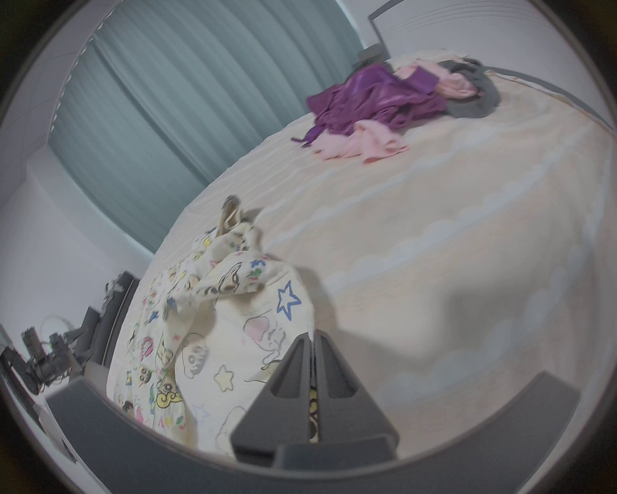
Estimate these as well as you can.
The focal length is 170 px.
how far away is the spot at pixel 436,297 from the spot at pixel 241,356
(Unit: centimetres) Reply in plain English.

The segment joining the spot at pixel 241,356 and the spot at pixel 436,297 has a length of 14.2 centimetres.

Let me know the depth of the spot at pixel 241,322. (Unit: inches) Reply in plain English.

Measured from the camera, the spot at pixel 241,322 is 4.9 inches away.

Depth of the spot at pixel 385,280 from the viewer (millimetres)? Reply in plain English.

The distance from the camera to the spot at pixel 385,280 is 99 millimetres.

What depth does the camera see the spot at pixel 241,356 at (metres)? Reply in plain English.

The range from the camera to the spot at pixel 241,356 is 0.112 metres.

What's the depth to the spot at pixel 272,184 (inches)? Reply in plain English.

The distance from the camera to the spot at pixel 272,184 is 12.1 inches.

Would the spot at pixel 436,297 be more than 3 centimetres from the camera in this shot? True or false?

True.

